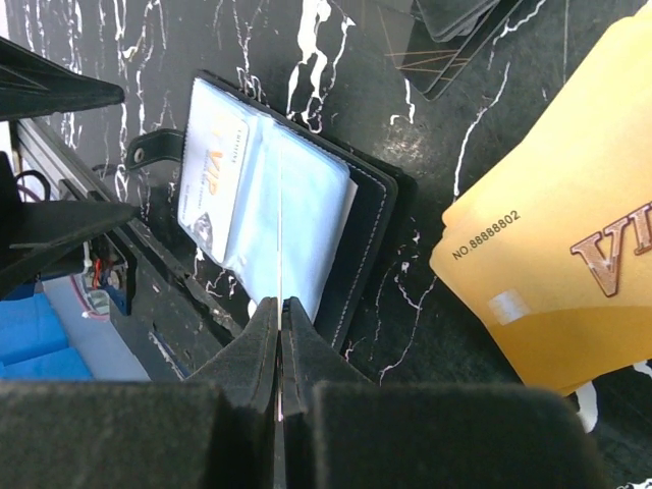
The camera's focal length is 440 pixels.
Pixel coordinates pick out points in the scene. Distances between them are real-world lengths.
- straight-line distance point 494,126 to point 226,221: 5.9in
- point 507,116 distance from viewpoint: 5.7in
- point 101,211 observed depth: 11.0in
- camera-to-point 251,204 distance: 9.1in
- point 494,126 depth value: 5.8in
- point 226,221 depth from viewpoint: 9.7in
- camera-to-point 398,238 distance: 7.2in
